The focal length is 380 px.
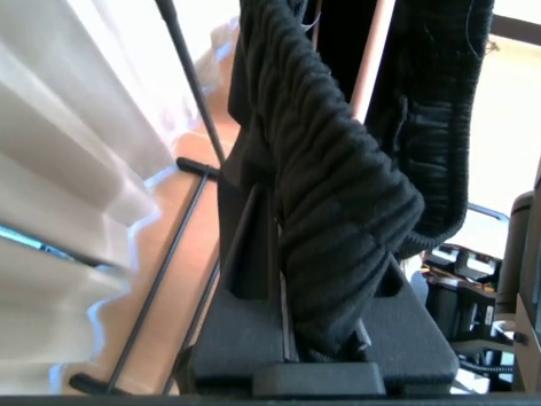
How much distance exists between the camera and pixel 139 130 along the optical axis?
1082 mm

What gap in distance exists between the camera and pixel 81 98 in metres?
0.88

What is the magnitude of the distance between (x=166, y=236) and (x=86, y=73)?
62.6 cm

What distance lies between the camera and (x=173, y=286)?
48.64 inches

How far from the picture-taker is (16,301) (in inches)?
34.26

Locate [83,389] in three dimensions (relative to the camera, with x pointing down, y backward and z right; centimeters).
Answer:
(55.6, -110.6, -55.8)

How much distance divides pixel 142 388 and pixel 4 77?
0.93 metres

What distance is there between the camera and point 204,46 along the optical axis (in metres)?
1.29

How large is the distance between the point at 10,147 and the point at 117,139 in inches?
14.07

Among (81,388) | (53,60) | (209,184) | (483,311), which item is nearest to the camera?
(53,60)

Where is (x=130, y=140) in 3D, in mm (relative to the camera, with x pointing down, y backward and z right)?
(-185, -1101, -414)

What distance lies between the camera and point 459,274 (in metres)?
1.04

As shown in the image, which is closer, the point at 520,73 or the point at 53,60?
the point at 53,60

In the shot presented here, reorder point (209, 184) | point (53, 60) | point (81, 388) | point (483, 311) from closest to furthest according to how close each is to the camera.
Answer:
point (53, 60) < point (483, 311) < point (81, 388) < point (209, 184)

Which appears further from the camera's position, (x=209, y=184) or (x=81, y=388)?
(x=209, y=184)

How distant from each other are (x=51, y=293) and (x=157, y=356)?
0.39 meters

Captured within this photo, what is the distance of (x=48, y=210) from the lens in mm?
828

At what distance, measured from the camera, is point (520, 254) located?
18.08 inches

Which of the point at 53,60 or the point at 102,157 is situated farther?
the point at 102,157

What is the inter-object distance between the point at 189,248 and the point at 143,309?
0.24 meters

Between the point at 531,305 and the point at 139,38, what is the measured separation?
1.01 meters

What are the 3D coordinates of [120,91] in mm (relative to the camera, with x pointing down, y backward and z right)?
(-275, -915, -367)

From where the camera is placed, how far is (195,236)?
4.223 feet
